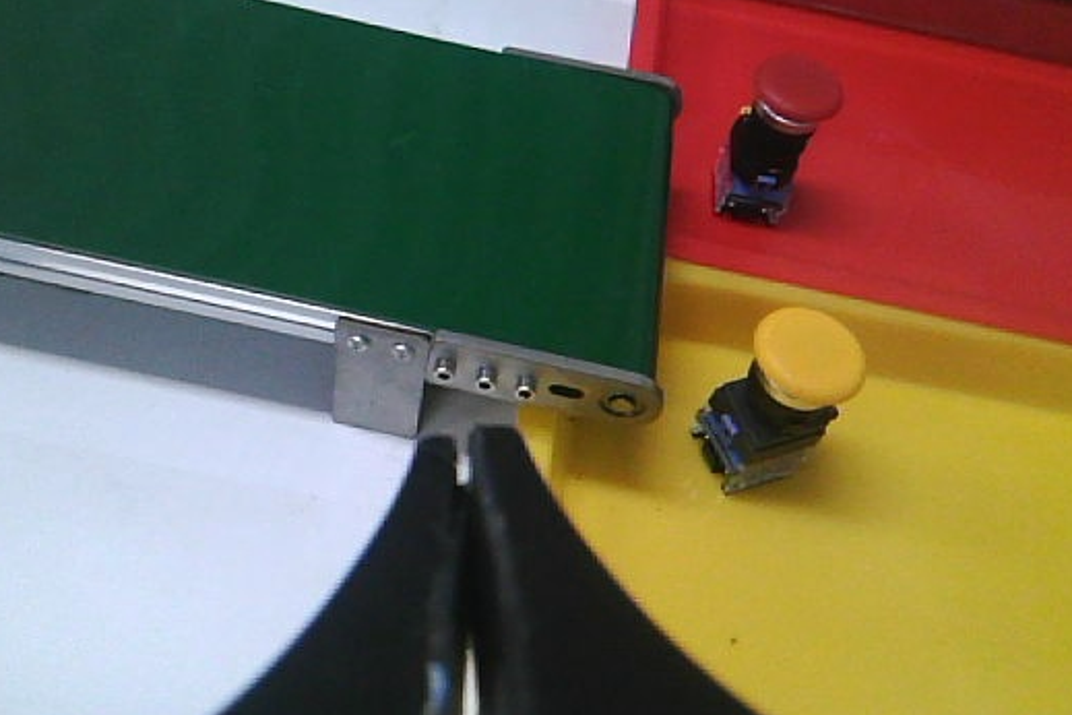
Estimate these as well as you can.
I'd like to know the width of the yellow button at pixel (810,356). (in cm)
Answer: approx. 3.6 cm
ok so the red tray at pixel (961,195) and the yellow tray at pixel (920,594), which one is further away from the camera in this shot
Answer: the red tray
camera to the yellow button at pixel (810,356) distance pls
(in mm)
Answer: approx. 341 mm
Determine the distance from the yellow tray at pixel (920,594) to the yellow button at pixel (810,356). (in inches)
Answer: approx. 4.2 in
